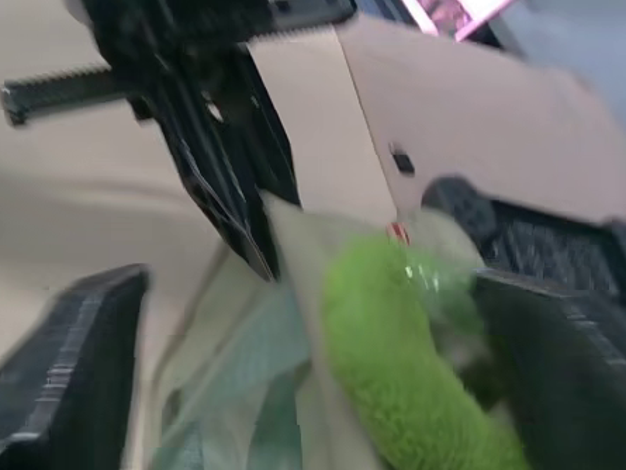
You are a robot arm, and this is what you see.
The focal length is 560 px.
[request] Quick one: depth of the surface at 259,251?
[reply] About 16.6 cm.
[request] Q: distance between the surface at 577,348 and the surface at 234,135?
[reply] About 12.9 cm.
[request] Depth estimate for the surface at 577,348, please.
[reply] About 7.5 cm.
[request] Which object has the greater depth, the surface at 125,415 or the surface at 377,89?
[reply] The surface at 377,89.
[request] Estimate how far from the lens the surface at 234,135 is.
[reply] About 17.9 cm.
